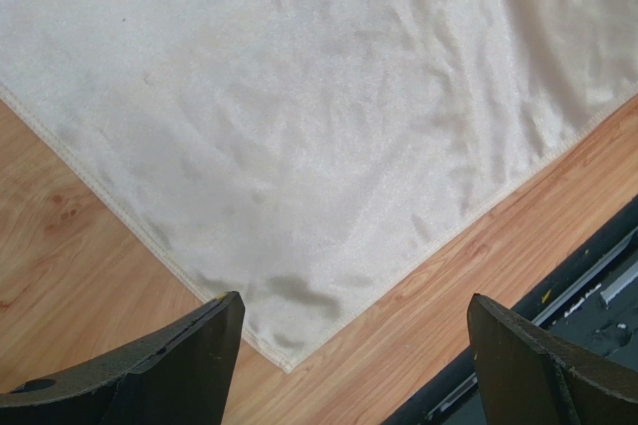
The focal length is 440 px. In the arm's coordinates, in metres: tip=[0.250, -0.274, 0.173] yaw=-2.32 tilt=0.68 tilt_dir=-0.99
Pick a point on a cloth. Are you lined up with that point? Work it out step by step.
Cloth: at (300, 134)
Where the gripper would land if it went straight down: (312, 226)
Error right in the image ~ -0.008 m
Error up in the image ~ 0.061 m
Image right, in the arm's axes = (cos(yaw), sin(yaw)) = (cos(-2.32), sin(-2.32)) = (-0.681, -0.732)
Image up, in the arm's axes = (-sin(yaw), cos(yaw)) = (0.732, -0.681)
Move = error right * image right + error up * image up = -0.008 * (-0.681, -0.732) + 0.061 * (0.732, -0.681) = (0.050, -0.036) m
Target = tip + move = (0.250, -0.274) + (0.050, -0.036) = (0.300, -0.310) m
Distance to move = sqrt(0.050**2 + (-0.036)**2) = 0.062 m
Lined up (within 0.02 m)? 0.062 >= 0.02, so no
